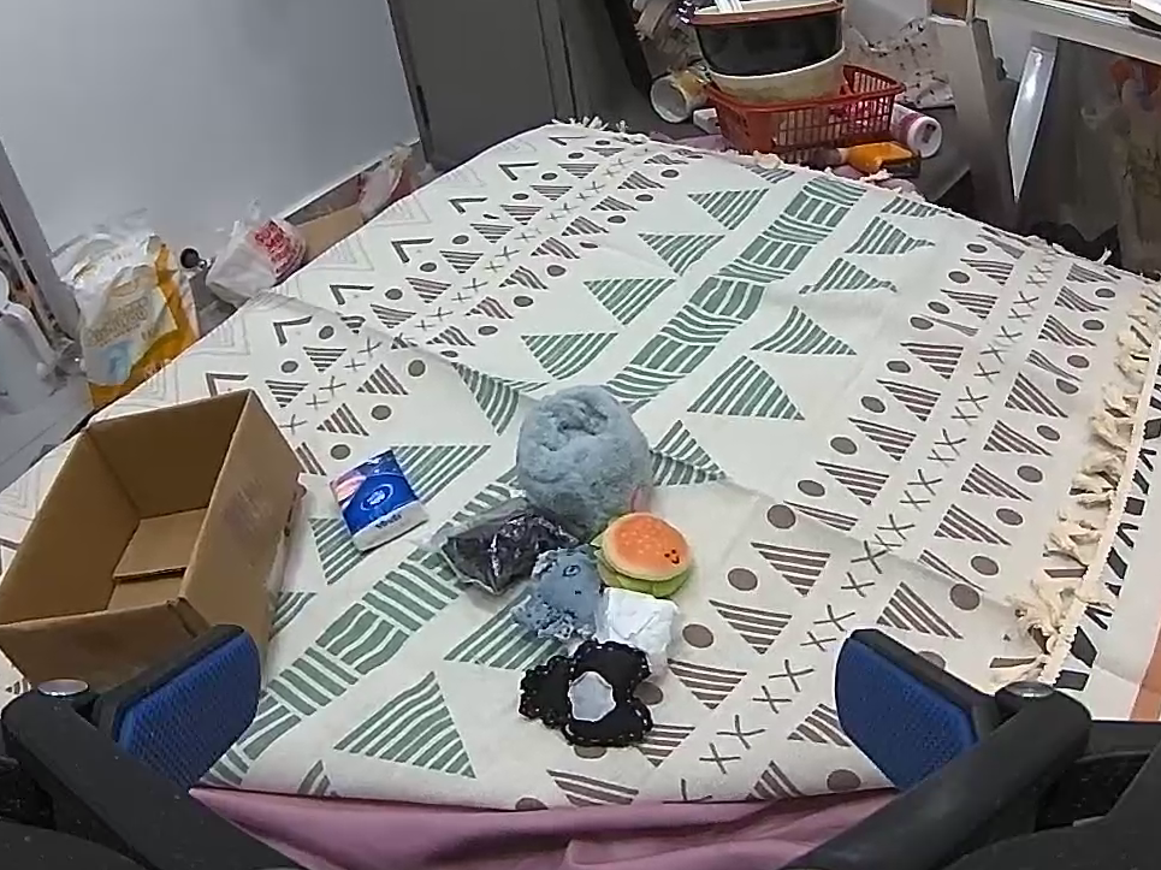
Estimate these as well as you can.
| the blue fluffy towel at x=581, y=445 width estimate (mm) | 78 |
| the patterned bedspread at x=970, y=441 z-depth (mm) | 558 |
| the blue fluffy towel at x=581, y=445 compared to the cardboard box at x=154, y=538, nearer | blue fluffy towel |
